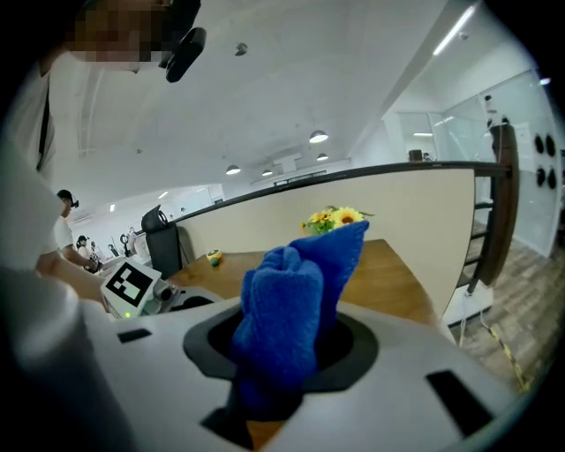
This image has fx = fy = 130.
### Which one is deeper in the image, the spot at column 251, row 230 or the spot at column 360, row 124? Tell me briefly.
the spot at column 360, row 124

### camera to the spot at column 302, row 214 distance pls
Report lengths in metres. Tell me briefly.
0.54m from the camera.

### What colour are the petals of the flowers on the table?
The petals are yellow.

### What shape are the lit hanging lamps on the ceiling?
Round and dome-like

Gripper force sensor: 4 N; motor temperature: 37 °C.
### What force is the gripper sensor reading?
The gripper force sensor reads 4 N.

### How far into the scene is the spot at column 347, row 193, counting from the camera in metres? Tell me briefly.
Roughly 0.47m.

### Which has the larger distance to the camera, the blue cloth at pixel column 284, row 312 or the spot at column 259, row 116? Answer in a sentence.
The spot at column 259, row 116 is farther.

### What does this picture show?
A gripper's-eye view of a bright indoor room, with a bunched-up cloth held over a wooden table, flowers behind it and people off to the left.

